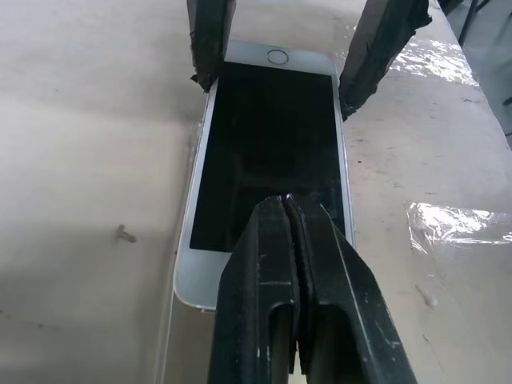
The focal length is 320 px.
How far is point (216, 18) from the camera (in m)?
0.110
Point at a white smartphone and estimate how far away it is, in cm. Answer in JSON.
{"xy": [270, 142], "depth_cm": 12.0}
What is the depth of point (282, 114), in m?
0.126
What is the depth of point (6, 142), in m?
0.121
